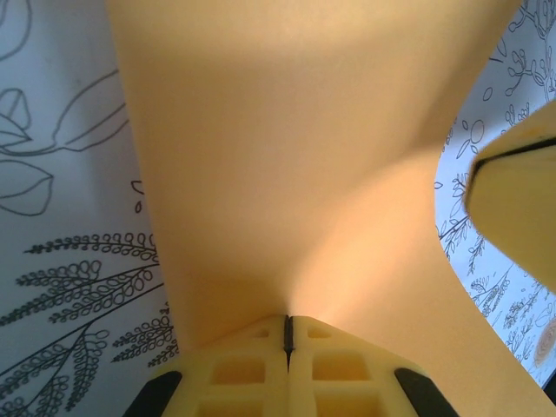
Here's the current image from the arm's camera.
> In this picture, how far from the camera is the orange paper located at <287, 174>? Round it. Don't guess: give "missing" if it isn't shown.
8 cm
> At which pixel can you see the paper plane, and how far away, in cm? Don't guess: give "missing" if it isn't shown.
missing
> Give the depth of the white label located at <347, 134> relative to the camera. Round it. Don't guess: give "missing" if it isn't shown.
missing
